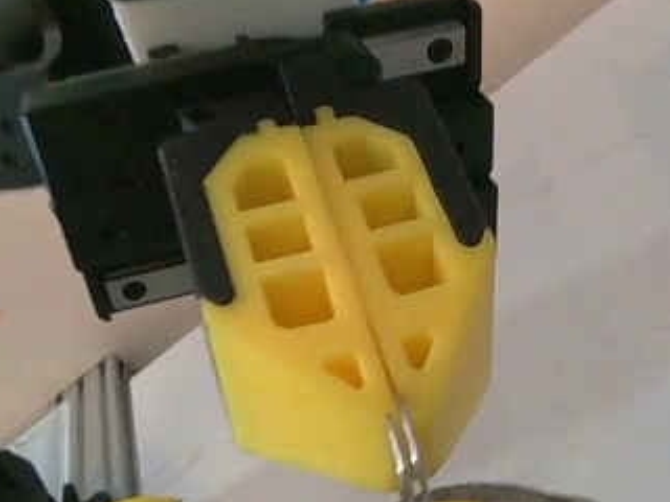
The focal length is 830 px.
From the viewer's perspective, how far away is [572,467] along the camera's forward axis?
1.478 ft

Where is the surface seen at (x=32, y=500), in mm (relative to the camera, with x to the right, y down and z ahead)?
(-208, 172, 555)

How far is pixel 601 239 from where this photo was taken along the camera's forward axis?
56.6 cm

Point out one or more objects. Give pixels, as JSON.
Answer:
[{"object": "keyring", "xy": [405, 442]}]

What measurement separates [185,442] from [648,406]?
37.9 centimetres

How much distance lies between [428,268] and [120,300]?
0.09 meters

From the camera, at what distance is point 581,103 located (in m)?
0.70

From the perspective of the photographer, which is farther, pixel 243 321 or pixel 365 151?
pixel 365 151

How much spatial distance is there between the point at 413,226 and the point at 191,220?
3.7cm

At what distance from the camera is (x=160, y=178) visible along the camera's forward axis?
17.4cm

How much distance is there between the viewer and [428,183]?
0.14m

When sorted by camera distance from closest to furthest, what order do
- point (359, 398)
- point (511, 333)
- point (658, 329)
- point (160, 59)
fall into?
point (359, 398)
point (160, 59)
point (658, 329)
point (511, 333)

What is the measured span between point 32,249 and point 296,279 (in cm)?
72.4

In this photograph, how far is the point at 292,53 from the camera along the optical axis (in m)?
0.16

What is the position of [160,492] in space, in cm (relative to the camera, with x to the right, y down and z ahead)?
(-13.9, 19.2, 64.8)

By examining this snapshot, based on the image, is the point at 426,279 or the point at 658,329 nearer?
the point at 426,279

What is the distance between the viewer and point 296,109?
15.3cm

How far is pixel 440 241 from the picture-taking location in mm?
138
